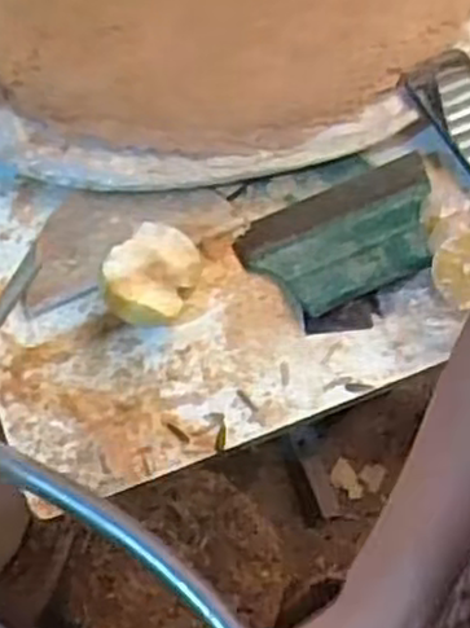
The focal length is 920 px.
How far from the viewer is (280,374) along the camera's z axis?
31.93 inches

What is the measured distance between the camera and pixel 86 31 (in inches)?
37.58

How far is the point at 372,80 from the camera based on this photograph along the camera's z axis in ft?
2.955

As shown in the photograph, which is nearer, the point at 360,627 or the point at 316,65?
the point at 360,627

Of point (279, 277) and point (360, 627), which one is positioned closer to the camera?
point (360, 627)

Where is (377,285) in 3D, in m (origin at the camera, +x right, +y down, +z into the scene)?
(0.129, -0.025, 0.822)

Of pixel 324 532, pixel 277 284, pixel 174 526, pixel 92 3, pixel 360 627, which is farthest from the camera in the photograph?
pixel 324 532

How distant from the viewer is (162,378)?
0.818m

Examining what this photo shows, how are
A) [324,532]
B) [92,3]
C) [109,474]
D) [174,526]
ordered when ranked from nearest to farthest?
[109,474], [92,3], [174,526], [324,532]

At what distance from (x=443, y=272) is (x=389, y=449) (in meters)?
0.697

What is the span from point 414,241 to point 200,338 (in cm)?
21.5

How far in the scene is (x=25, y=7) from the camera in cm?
97.7

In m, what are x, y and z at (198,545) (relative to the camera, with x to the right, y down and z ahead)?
(-0.046, 0.298, 1.174)

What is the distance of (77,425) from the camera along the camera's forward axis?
31.51 inches

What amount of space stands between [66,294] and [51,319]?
0.089 ft

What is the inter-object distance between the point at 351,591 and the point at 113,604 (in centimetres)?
75.1

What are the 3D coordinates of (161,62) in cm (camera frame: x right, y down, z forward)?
(-7.0, -24.5, 92.7)

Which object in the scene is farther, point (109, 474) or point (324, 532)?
point (324, 532)

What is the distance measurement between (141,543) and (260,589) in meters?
0.606

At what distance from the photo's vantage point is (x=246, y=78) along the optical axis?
906 millimetres

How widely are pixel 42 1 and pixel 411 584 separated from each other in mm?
749

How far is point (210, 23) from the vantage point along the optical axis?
931 millimetres

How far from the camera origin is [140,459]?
776mm
